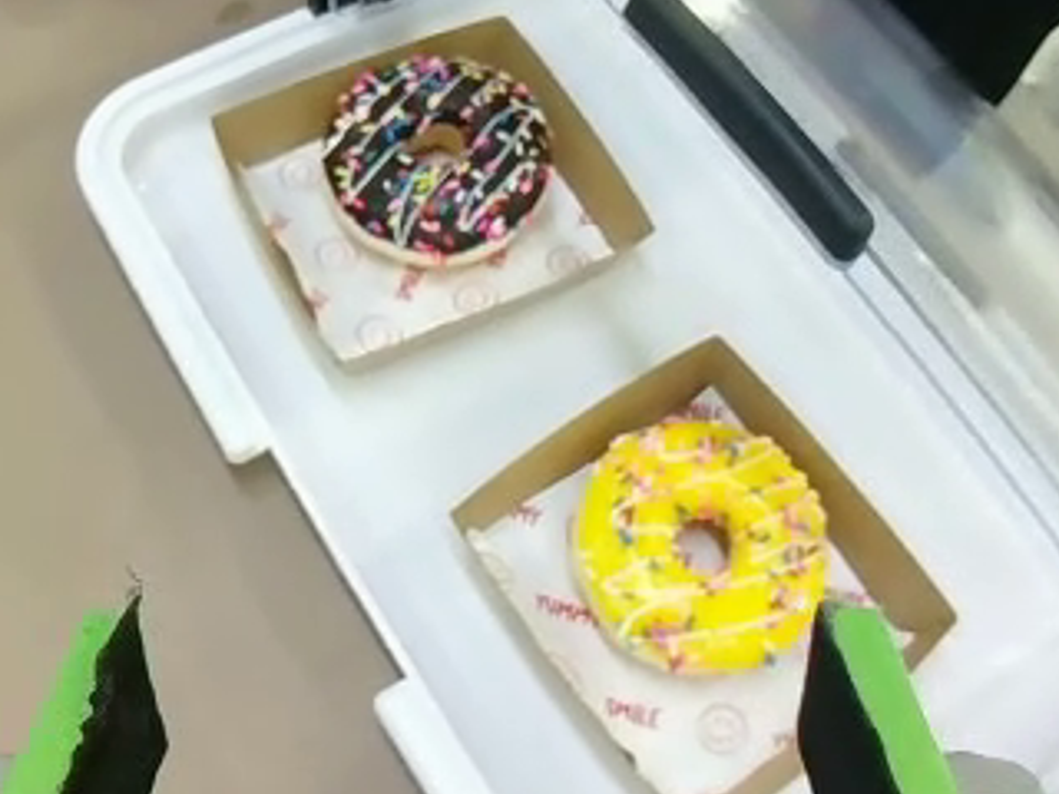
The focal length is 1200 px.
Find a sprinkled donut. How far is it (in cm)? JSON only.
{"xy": [435, 153], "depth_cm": 49.6}
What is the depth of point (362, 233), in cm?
47.5
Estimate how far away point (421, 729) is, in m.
0.382
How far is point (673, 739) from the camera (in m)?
0.400
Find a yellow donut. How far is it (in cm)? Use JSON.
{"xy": [676, 474], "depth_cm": 41.5}
